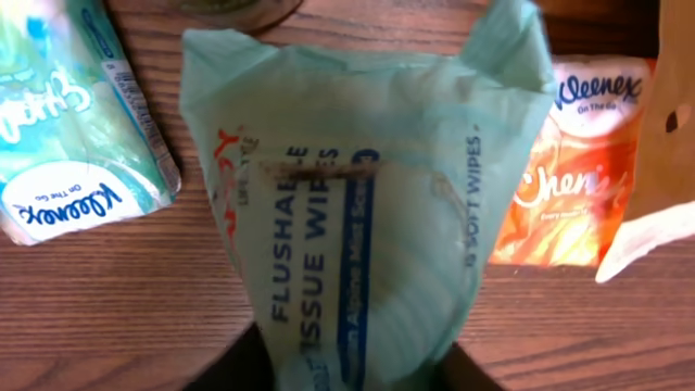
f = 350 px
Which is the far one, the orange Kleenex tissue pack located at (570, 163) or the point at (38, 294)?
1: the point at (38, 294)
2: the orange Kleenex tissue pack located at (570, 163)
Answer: 1
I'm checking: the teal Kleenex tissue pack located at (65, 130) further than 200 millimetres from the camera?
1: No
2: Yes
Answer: 1
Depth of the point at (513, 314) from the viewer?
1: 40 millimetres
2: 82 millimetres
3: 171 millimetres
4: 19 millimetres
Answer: 3
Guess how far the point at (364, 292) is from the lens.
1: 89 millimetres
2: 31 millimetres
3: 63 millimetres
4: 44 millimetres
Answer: 3
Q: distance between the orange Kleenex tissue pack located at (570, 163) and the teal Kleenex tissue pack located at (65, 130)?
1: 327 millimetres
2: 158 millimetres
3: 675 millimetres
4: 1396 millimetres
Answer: 2
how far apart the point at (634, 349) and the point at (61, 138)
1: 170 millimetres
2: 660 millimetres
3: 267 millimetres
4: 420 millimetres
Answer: 3
